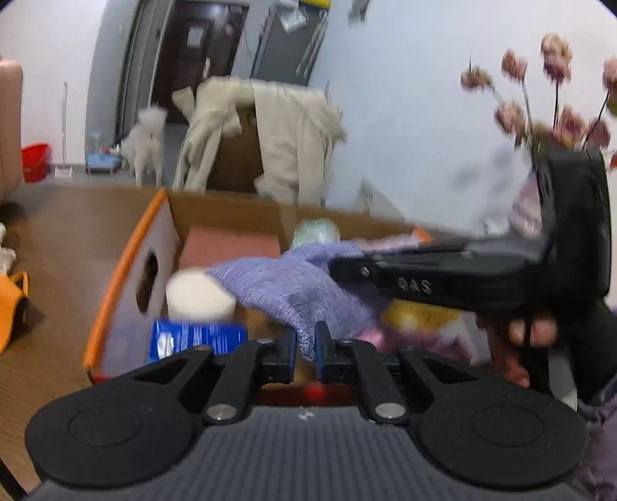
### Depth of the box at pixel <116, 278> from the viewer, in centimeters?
The camera is 15.6cm from the box at pixel <116, 278>.

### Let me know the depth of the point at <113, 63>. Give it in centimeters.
Depth: 183.6cm.

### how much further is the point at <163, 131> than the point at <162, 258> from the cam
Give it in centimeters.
That's about 137.3cm.

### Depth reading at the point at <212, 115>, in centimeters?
Approximately 80.2cm.

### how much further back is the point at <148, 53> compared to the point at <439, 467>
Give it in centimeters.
That's about 269.2cm.

